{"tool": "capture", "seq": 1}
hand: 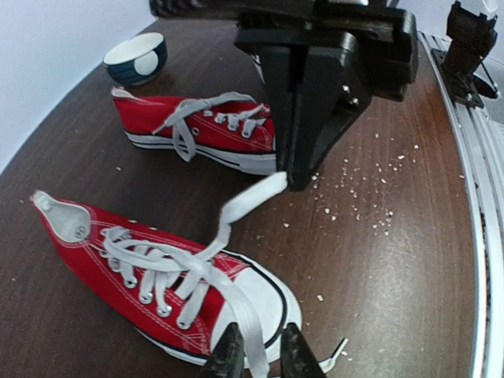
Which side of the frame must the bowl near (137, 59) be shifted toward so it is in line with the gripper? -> right
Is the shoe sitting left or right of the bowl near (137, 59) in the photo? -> right
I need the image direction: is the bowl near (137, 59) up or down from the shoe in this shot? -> up
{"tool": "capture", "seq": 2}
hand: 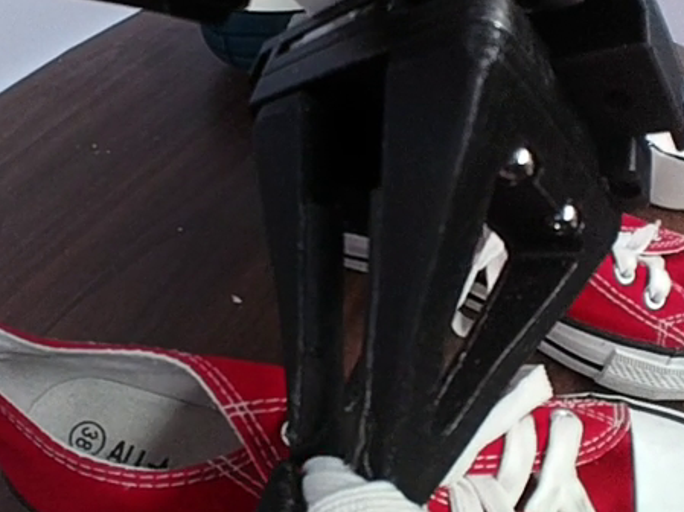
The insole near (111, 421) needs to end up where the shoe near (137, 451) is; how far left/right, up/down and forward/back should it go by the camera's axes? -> 1.0 cm to the right / 0.8 cm down / 0.5 cm back
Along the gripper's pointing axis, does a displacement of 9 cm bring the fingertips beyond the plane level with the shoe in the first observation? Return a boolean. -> false
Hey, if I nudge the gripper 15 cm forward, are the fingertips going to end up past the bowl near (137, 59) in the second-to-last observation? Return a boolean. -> false
